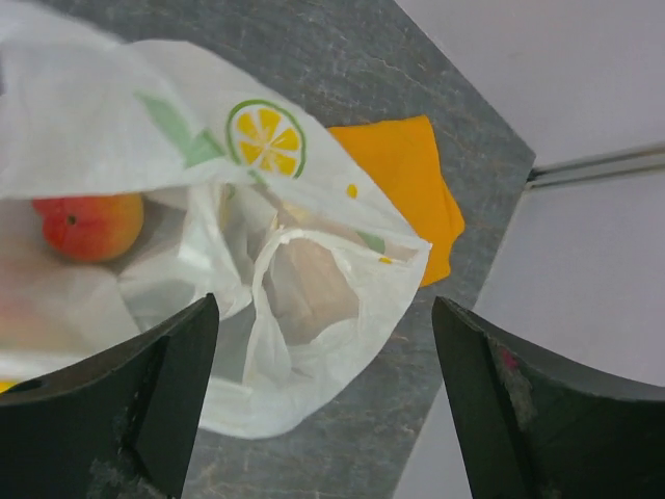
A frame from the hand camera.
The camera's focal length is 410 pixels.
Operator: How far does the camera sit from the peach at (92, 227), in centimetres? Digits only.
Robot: 31.2
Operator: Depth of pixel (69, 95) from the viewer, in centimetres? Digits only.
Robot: 19.3
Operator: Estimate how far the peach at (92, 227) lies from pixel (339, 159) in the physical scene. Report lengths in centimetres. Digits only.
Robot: 19.8
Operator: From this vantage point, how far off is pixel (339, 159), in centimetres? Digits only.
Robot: 31.7
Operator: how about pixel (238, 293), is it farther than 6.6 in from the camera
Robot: Yep
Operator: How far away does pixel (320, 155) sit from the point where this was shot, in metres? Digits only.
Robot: 0.305
